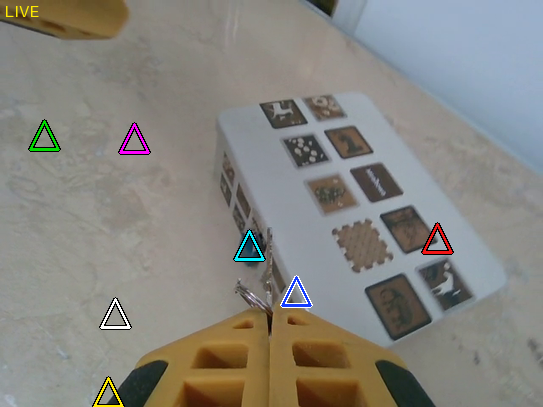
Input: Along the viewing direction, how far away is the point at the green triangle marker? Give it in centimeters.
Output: 36.5cm
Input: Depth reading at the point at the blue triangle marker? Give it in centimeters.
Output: 23.4cm
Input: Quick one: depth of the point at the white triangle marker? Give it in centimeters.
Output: 27.8cm
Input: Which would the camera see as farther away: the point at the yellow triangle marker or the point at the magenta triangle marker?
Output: the point at the magenta triangle marker
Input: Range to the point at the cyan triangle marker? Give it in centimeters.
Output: 29.6cm
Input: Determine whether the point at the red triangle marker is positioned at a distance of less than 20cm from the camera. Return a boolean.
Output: false
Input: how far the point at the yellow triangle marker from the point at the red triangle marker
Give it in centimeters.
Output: 28.6cm
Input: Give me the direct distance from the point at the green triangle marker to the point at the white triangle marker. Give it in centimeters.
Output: 22.2cm
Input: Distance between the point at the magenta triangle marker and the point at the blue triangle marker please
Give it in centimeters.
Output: 27.0cm
